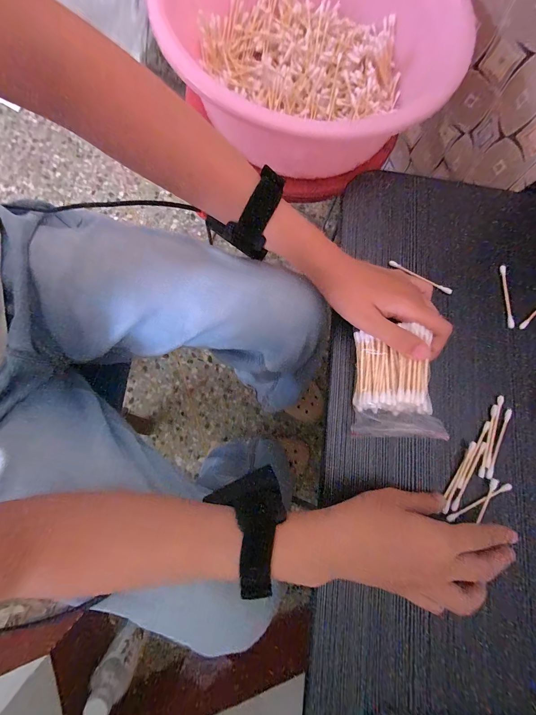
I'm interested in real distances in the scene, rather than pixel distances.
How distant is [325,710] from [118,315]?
0.40 meters

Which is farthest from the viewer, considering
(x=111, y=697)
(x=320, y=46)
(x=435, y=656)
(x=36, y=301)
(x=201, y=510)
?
(x=111, y=697)

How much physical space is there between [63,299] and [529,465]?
492mm

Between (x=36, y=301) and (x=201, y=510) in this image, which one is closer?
(x=201, y=510)

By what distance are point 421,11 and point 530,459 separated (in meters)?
0.54

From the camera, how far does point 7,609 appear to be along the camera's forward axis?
587 mm

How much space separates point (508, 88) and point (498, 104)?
0.70 inches

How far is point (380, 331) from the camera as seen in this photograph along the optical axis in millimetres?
240

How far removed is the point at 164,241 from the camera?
316 millimetres

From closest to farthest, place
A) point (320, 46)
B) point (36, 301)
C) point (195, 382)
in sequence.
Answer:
point (36, 301) < point (320, 46) < point (195, 382)

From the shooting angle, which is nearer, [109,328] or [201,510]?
[201,510]

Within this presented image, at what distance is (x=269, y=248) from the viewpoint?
0.26 meters

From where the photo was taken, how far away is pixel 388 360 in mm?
243

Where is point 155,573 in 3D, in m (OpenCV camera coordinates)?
(-0.078, 0.149, 0.198)

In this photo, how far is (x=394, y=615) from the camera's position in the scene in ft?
0.89

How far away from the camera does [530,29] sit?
0.31 meters

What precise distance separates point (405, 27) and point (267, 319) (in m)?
0.44

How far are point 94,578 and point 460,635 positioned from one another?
12.25 inches

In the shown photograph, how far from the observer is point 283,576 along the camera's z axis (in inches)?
7.85

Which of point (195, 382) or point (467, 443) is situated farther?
point (195, 382)

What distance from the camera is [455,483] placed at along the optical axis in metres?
0.26

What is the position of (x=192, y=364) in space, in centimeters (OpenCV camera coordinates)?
(-19.4, 1.9, 74.0)

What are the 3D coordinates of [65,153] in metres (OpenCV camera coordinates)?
(-0.583, -0.588, 0.827)
